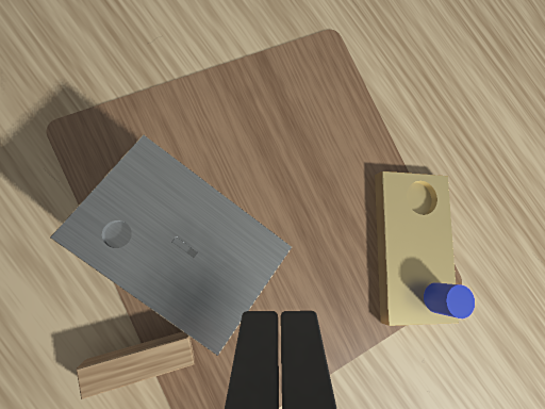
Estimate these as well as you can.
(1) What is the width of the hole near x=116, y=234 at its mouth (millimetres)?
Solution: 16
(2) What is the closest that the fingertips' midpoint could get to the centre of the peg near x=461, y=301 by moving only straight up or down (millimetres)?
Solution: 187
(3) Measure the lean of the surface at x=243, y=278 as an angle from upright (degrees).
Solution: 90
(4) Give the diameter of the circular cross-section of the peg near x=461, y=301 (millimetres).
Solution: 27
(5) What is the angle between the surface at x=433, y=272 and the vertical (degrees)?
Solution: 90
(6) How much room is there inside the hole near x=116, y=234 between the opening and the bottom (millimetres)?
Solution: 7
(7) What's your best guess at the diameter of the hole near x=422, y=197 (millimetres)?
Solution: 32
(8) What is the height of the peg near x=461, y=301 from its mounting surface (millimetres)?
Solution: 29
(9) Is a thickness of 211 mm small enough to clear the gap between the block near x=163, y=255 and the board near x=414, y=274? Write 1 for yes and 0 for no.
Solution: 0
